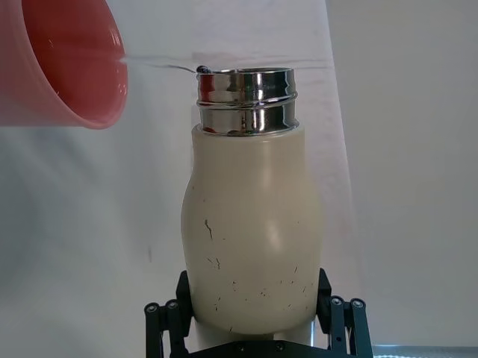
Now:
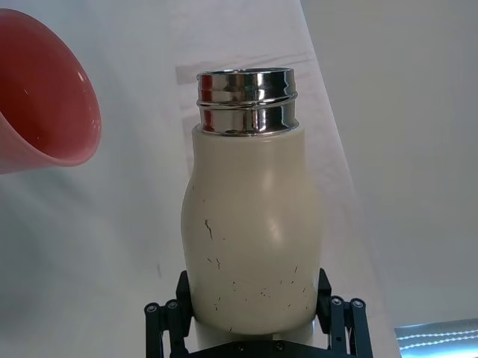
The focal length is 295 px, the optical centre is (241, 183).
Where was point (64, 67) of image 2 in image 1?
[98, 24]
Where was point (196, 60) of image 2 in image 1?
[213, 49]
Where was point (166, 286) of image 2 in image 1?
[155, 273]
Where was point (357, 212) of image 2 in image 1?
[353, 226]
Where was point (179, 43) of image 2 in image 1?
[198, 30]
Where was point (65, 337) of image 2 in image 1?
[51, 310]
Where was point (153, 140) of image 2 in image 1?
[162, 123]
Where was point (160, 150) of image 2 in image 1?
[167, 134]
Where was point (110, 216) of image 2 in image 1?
[110, 192]
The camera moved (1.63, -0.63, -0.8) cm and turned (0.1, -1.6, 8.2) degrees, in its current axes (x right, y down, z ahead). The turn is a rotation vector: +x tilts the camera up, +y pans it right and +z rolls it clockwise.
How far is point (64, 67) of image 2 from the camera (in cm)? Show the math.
Same point in image 1: (98, 24)
Lens distortion: small
Without the rotation = (98, 24) rotated by (-0.1, 1.6, -8.2) degrees = (87, 48)
Parallax in x = 87 - 64 = 23 px
Pixels from centre = 87 - 241 = -154 px
Depth = (focal length * move right - pixels from centre * move ahead) / parallax = (295 * 1.63 - (-154) * (-0.8)) / 23 = (480.85 - 123.2) / 23 = 357.65 / 23 = 15.5 cm
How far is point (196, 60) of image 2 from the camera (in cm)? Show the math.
Same point in image 1: (213, 49)
Lens distortion: small
Without the rotation = (213, 49) rotated by (-0.1, 1.6, -8.2) degrees = (203, 55)
Parallax in x = 203 - 196 = 7 px, too small to triangulate
Estimated depth ~ 69.4 cm
